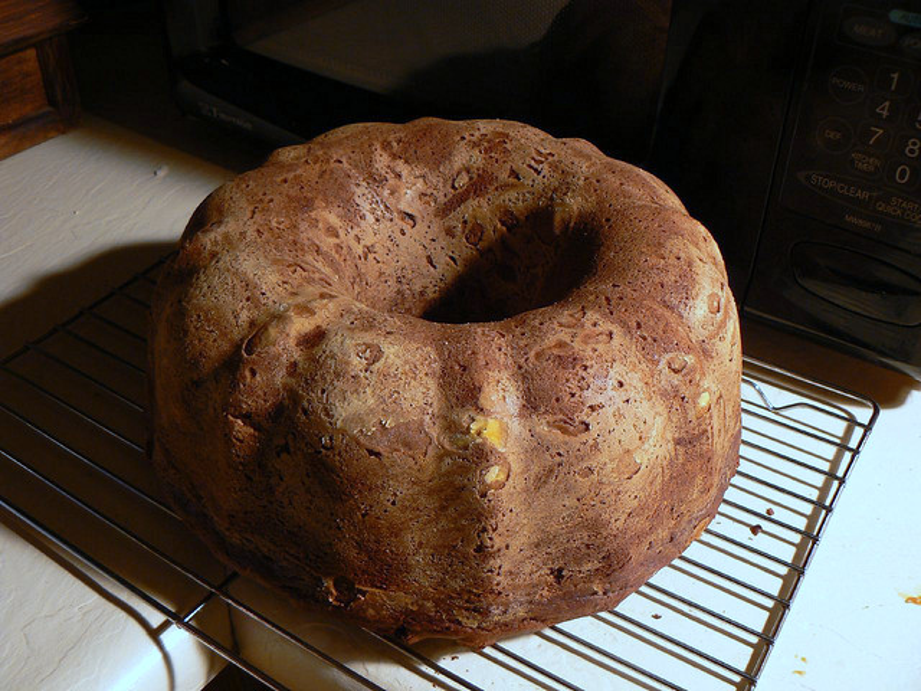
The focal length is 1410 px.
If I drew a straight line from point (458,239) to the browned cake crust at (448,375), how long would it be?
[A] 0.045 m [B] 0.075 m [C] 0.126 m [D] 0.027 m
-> [C] 0.126 m
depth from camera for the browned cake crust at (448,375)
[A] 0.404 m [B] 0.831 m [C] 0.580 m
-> [C] 0.580 m
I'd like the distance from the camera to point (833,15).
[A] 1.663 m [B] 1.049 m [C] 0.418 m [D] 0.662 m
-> [D] 0.662 m
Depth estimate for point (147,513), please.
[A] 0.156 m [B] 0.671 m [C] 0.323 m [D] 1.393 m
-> [B] 0.671 m
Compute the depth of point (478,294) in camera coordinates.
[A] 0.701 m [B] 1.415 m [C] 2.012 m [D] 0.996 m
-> [A] 0.701 m
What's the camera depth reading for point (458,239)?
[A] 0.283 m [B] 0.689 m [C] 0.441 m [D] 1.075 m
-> [B] 0.689 m
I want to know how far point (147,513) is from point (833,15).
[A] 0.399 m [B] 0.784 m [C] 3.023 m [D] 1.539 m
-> [A] 0.399 m
